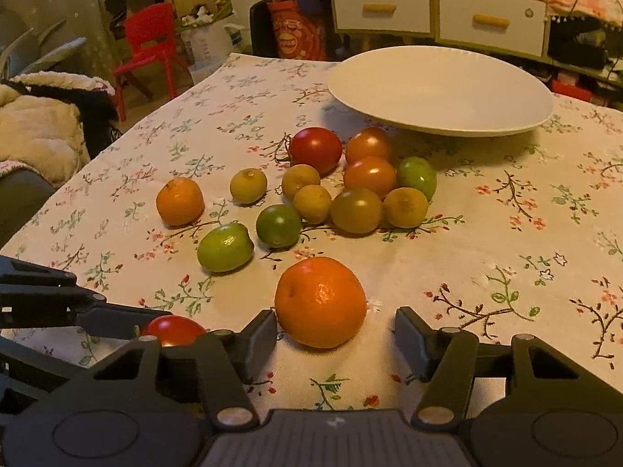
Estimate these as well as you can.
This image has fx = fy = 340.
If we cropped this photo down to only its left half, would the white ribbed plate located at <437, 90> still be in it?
no
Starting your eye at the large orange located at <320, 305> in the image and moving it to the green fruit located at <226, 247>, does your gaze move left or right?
left
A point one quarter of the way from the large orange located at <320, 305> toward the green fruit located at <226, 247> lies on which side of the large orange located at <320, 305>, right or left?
left
